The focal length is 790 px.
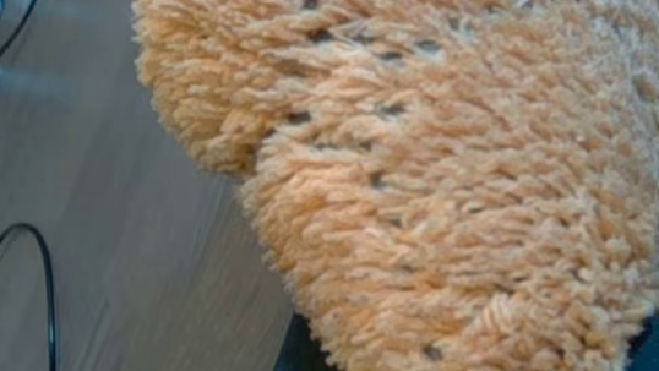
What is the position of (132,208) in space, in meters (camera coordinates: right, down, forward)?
(-0.155, 0.017, 0.649)

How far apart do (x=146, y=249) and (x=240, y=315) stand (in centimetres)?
15.5

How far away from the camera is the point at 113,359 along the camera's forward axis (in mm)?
644

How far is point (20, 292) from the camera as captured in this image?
0.870m

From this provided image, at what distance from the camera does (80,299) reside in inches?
28.28

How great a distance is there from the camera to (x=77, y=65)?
80.7 centimetres

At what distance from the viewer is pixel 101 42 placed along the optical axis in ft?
2.494

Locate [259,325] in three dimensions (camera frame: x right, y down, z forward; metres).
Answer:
(-0.040, 0.080, 0.472)

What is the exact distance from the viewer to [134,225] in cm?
64.0

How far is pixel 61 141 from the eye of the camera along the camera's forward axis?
32.27 inches

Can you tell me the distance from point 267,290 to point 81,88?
412 millimetres

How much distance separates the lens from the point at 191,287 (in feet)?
1.792
